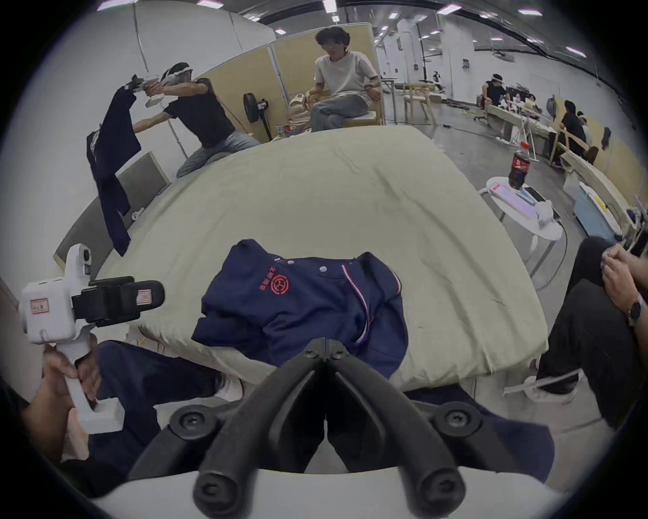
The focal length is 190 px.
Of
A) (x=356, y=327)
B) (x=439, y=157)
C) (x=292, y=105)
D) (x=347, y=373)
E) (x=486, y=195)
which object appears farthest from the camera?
(x=292, y=105)

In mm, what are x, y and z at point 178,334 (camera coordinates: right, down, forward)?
(-298, 152, 302)

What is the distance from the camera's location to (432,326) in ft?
0.761

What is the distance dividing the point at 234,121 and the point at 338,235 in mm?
2233

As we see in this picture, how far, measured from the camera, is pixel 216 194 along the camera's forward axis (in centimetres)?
68.0

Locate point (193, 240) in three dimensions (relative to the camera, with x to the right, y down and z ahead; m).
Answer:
(-0.400, -0.061, 0.501)

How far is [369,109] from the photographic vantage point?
1235 millimetres

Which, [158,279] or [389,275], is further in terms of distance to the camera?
[158,279]

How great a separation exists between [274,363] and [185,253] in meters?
0.436

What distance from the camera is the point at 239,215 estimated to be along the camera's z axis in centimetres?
51.5

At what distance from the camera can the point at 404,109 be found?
8.232 ft

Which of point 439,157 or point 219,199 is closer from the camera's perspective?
point 439,157

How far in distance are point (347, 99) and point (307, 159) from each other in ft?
3.085

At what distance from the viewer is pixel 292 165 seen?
26.53 inches

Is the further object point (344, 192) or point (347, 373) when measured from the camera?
point (344, 192)

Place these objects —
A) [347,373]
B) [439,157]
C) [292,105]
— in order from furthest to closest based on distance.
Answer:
[292,105]
[439,157]
[347,373]

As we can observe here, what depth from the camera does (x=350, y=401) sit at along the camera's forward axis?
6.6 centimetres

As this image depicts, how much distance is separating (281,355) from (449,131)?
3.344m

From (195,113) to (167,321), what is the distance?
156.2cm

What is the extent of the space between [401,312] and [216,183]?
921 millimetres

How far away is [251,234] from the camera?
44.2 centimetres

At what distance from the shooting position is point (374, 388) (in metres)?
0.063

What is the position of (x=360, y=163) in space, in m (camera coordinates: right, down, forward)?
(0.121, -0.314, 0.571)
